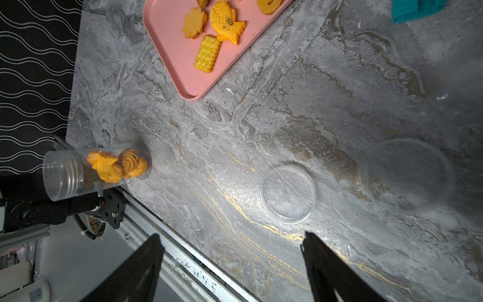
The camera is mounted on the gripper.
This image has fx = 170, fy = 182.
**Question:** If this photo were mirrored left to right, would the part of the pink tray seen at (163, 13) end up on the right half?
**Answer:** yes

**Question:** Were the photo reflected across its horizontal midline, where would the jar end up, left or right?
**Answer:** left

